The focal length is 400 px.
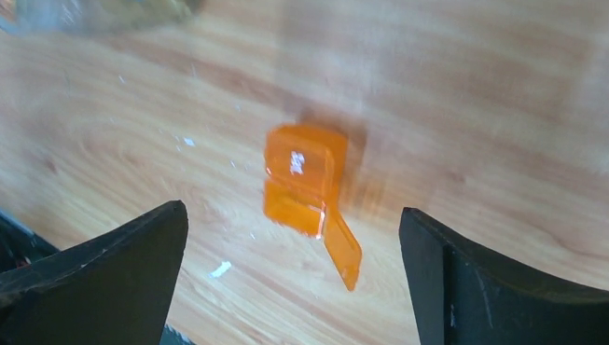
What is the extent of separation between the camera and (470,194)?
19.7 cm

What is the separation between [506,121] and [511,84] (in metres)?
0.017

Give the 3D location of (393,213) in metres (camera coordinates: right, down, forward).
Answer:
(0.049, 0.023, 0.222)

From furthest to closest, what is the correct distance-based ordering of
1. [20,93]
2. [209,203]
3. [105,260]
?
[20,93], [209,203], [105,260]

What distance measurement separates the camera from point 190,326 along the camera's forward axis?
37.4cm

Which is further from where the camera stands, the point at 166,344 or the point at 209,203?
the point at 166,344

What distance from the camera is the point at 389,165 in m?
0.212

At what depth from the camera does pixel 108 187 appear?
0.351m

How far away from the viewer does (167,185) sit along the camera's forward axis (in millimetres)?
310

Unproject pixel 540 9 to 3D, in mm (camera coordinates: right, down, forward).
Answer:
(93, -64, 154)

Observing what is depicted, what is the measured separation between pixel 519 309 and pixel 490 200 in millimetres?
142

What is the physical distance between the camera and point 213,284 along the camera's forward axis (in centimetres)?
33.1

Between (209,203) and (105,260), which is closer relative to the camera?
(105,260)

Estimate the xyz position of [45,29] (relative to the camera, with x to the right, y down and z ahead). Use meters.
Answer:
(-0.111, -0.061, 0.170)

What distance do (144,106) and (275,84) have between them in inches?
4.60

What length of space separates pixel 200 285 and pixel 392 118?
22.8cm

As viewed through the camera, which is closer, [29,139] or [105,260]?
[105,260]

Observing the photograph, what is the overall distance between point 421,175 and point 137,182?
231 millimetres

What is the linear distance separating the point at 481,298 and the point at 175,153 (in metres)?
0.252

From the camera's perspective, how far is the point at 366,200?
0.747 ft

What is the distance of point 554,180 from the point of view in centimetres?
17.6

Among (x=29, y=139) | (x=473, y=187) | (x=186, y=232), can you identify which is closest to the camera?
(x=186, y=232)

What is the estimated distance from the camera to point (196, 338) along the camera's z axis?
0.378m
